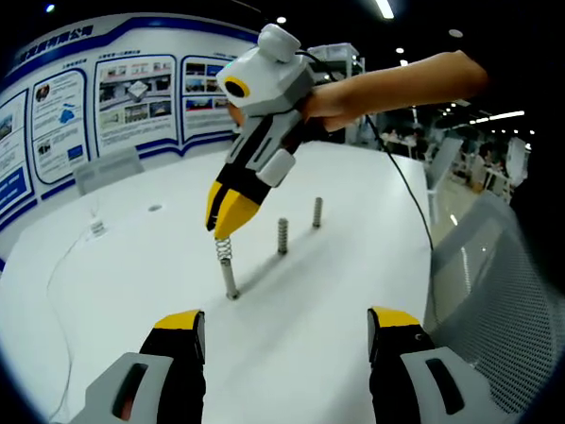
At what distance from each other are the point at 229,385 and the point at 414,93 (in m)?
0.35

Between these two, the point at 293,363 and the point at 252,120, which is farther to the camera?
the point at 252,120

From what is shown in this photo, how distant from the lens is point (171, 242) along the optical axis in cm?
32.6

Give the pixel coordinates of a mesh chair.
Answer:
(512, 299)

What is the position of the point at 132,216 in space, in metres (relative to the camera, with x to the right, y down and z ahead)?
(-0.387, 0.009, 0.412)

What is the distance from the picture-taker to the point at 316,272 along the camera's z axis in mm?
270

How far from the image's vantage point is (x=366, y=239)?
34.5 centimetres

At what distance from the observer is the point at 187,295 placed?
0.22m

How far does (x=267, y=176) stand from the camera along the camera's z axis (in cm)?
16.0

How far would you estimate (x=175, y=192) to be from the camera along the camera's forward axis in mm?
561

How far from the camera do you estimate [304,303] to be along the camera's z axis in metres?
0.22

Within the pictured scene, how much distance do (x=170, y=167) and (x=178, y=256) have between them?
2.542 feet

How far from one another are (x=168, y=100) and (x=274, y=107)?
230.3 cm

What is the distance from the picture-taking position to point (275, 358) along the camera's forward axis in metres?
0.16

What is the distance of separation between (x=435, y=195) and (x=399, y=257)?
81.7cm

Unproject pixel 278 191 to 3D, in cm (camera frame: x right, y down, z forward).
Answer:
(-1.2, -5.8, 55.3)

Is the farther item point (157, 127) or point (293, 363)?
point (157, 127)

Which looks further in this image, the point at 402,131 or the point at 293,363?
the point at 402,131
